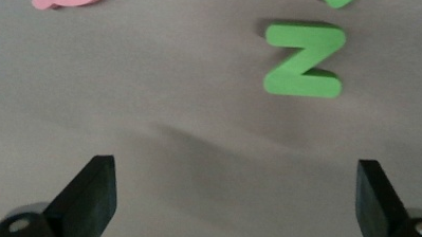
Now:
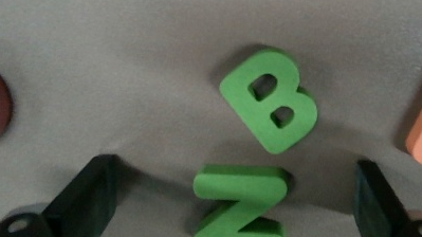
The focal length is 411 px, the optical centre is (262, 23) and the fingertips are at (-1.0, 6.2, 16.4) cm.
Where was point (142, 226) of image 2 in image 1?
[222, 71]
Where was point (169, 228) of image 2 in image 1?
[244, 73]
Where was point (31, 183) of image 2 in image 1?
[131, 37]
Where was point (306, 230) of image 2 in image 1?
[358, 78]
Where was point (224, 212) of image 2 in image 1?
[291, 58]
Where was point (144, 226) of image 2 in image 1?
[224, 71]
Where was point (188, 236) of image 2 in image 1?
[260, 78]
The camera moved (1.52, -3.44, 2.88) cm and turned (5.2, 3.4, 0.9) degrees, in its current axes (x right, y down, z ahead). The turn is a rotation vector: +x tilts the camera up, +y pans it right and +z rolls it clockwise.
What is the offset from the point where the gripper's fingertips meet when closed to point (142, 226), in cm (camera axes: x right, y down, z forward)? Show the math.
In image 1: (222, 71)
Lens distortion: small
Without the rotation = (222, 71) rotated by (-5.2, -3.4, -0.9) degrees = (197, 111)
Disparity in y = 111 − 226 = -115 px
Pixels from centre = 111 − 23 = 88 px
Depth = (focal length × move down − pixels from centre × move ahead) ÷ disparity = (411 × (-3.44) − 88 × 2.88) ÷ (-115) = (-1413.84 − 253.44) ÷ (-115) = -1667.28 ÷ (-115) = 14.5 cm
Right of the camera = (x − centre x) × depth ÷ focal length = (142 − 262) × 14.5 ÷ 411 = -4.2 cm
Down from the camera = (y − centre y) × depth ÷ focal length = (226 − 23) × 14.5 ÷ 411 = 7.2 cm
Offset = (right, down, depth) − fingertips = (-4.2, 7.2, 14.5) − (-1.0, 6.2, 16.4) = (-3.2, 1.0, -1.9) cm
Between the fingers? maybe
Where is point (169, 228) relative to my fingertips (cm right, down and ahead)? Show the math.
In image 1: (244, 73)
Lens distortion: small
Without the rotation = (244, 73) rotated by (-5.2, -3.4, -0.9) degrees = (220, 112)
Disparity in y = 112 − 228 = -116 px
Pixels from centre = 112 − 23 = 89 px
Depth = (focal length × move down − pixels from centre × move ahead) ÷ disparity = (411 × (-3.44) − 89 × 2.88) ÷ (-116) = (-1413.84 − 256.32) ÷ (-116) = -1670.16 ÷ (-116) = 14.4 cm
Right of the camera = (x − centre x) × depth ÷ focal length = (169 − 262) × 14.4 ÷ 411 = -3.3 cm
Down from the camera = (y − centre y) × depth ÷ focal length = (228 − 23) × 14.4 ÷ 411 = 7.2 cm
Offset = (right, down, depth) − fingertips = (-3.3, 7.2, 14.4) − (-1.0, 6.2, 16.4) = (-2.3, 1.0, -2.0) cm
Between the fingers? maybe
